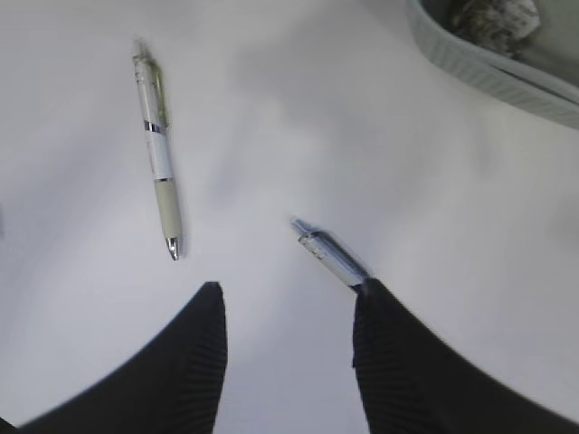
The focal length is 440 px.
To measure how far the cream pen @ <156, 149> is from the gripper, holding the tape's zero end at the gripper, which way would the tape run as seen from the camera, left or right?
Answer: left
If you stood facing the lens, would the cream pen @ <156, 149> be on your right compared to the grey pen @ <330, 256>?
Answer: yes
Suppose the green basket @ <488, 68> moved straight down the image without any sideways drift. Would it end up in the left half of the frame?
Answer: no
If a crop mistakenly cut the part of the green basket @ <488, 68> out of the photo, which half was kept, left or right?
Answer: left
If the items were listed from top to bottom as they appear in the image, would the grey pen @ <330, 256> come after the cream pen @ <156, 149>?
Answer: yes
